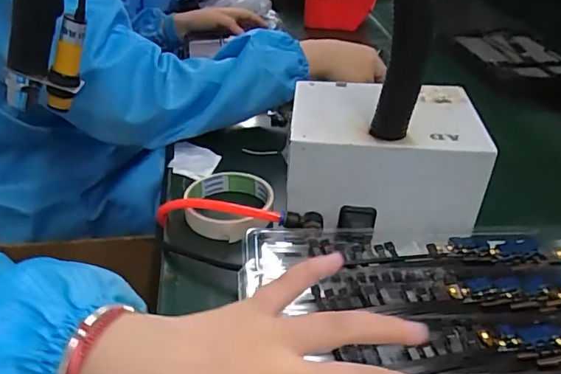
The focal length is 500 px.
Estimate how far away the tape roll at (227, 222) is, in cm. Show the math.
Opposite edges: (182, 197), (274, 197)
Actual size ≈ 8.8 cm
Apparent size = 274 − 182 = 92 px
Distance from the camera = focal length × actual size ÷ apparent size = 500 × 8.8 ÷ 92 = 47.8 cm
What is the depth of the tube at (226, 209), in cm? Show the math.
Opposite edges: (156, 217), (281, 214)
Actual size ≈ 11.6 cm
Apparent size = √((281 − 156)² + (217 − 214)²) = 125 px
Distance from the camera = focal length × actual size ÷ apparent size = 500 × 11.6 ÷ 125 = 46.4 cm
